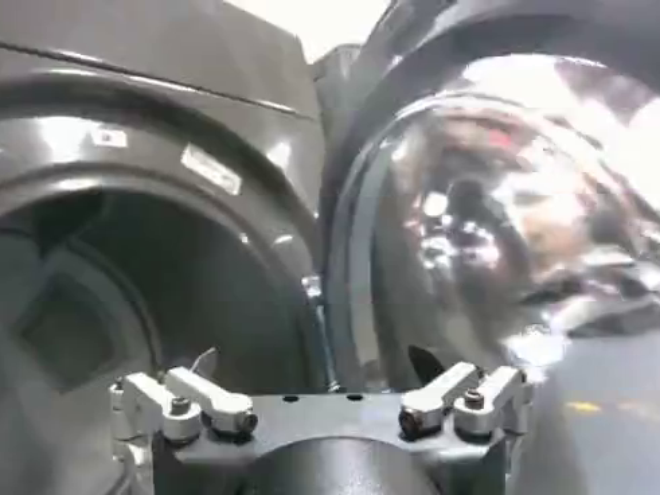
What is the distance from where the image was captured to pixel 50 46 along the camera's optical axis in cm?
37.5

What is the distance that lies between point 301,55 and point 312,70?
0.032 meters

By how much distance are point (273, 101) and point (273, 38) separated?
0.120 meters

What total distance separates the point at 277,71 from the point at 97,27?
0.274 m

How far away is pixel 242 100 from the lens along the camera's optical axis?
56.5 cm

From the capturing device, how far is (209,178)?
49.2 cm

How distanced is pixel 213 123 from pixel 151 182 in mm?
109

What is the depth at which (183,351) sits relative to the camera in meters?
0.518

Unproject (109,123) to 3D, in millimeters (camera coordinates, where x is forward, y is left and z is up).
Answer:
(417, 216, 122)

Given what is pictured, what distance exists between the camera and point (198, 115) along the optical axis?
481 millimetres

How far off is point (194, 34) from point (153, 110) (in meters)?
0.140

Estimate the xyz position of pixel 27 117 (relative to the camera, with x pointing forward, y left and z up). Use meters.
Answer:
(0.357, 0.259, 0.111)

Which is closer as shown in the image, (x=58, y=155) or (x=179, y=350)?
(x=58, y=155)

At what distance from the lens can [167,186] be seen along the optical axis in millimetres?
448

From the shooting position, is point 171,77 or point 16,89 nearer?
point 16,89

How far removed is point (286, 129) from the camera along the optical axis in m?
0.623

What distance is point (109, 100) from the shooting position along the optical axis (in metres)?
0.413

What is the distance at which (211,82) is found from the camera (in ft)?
1.726

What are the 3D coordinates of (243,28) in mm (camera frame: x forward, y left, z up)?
(608, 121, 305)

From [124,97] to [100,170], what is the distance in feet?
0.262

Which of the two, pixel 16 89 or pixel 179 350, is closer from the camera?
pixel 16 89
